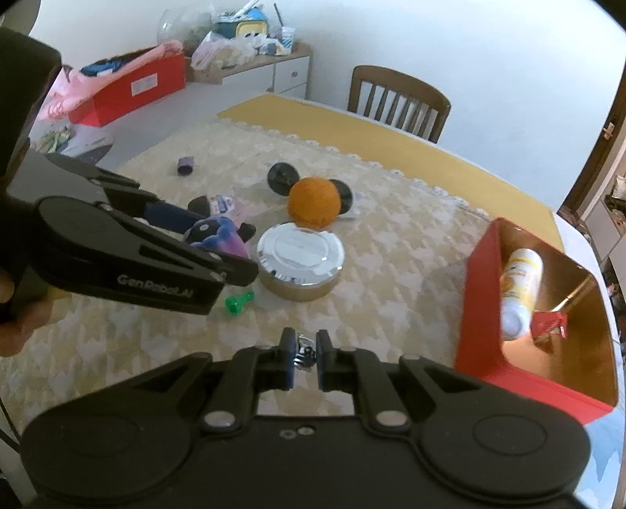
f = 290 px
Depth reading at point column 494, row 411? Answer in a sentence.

The depth of point column 494, row 411 is 0.052 metres.

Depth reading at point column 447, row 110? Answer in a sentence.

The depth of point column 447, row 110 is 0.796 metres.

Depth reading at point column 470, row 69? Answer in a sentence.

The depth of point column 470, row 69 is 0.778 metres.

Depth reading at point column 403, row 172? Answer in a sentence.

The depth of point column 403, row 172 is 0.403 metres.

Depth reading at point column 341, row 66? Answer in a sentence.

The depth of point column 341, row 66 is 1.011 metres.

